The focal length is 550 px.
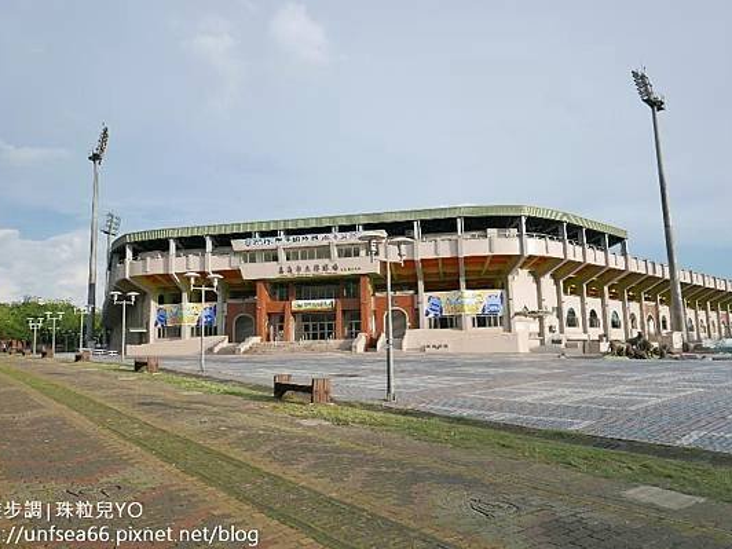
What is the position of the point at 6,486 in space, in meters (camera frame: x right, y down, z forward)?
(-4.15, 2.44, 6.22)

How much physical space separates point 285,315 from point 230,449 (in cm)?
5222

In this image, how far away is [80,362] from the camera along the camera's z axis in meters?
39.4

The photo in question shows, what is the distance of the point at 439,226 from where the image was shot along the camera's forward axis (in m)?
63.4

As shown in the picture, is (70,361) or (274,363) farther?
(70,361)

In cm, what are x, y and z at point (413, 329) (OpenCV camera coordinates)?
(494, 574, 5703)

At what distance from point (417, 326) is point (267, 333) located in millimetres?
16572

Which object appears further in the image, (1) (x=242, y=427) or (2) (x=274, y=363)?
(2) (x=274, y=363)

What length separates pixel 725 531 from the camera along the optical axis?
4.96 metres

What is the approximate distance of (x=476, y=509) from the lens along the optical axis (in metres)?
5.50

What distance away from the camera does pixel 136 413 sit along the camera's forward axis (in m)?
12.1

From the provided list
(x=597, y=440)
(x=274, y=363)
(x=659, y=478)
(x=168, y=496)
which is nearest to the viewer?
(x=168, y=496)

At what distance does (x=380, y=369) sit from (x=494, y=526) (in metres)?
24.6

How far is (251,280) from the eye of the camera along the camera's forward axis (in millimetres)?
60345

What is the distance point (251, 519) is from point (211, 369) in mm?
25707

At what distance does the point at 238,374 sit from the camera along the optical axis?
83.4 ft

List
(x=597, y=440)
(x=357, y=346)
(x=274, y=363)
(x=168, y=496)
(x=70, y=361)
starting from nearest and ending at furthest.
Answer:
(x=168, y=496), (x=597, y=440), (x=274, y=363), (x=70, y=361), (x=357, y=346)

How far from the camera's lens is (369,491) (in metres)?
6.08

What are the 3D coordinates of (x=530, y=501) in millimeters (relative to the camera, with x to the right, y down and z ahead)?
(1744, 2410, 5829)

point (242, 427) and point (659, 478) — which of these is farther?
point (242, 427)

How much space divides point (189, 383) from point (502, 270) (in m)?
45.7

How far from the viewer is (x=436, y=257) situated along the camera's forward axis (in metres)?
57.0

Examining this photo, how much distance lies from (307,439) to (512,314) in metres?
51.9
